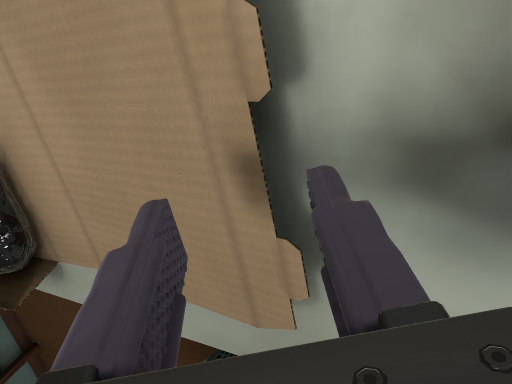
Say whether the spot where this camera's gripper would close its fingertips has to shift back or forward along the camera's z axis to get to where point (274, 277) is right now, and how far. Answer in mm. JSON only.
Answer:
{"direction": "forward", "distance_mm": 67}

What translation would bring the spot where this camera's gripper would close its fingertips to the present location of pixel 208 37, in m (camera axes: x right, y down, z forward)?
(-0.015, -0.072, 0.014)

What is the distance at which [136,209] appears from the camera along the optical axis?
26.7 cm

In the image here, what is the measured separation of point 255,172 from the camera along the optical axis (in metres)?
0.19

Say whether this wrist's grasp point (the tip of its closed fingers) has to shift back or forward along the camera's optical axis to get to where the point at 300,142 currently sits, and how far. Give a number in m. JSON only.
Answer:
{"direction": "forward", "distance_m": 0.053}

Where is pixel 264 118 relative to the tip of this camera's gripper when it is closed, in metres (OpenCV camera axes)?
(0.009, -0.046, 0.055)

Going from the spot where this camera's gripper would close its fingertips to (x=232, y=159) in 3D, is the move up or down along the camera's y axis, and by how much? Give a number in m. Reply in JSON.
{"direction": "up", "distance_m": 0.024}

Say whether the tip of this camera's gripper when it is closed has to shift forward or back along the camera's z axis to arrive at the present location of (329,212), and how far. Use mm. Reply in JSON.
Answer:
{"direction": "back", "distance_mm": 37}

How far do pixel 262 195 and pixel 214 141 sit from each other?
3.5 cm

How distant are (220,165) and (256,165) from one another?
0.075ft

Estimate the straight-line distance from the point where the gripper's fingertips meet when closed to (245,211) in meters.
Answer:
0.05

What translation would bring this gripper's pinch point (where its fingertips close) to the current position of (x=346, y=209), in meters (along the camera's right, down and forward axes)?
(0.030, -0.004, -0.039)

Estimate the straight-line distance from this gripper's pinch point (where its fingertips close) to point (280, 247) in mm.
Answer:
58

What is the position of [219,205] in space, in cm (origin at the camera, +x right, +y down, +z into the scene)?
(-1.9, 0.7, 21.7)

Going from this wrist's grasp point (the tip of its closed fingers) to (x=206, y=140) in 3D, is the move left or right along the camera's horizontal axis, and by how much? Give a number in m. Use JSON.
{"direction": "left", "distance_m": 0.020}

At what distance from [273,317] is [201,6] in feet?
0.56

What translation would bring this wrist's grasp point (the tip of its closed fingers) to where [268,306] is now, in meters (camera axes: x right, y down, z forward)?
(0.012, 0.058, 0.083)

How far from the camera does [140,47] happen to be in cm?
19.2

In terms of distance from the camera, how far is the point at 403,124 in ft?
0.59

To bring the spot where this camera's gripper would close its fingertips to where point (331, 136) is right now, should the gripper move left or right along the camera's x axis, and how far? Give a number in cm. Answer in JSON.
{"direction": "right", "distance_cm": 4.1}
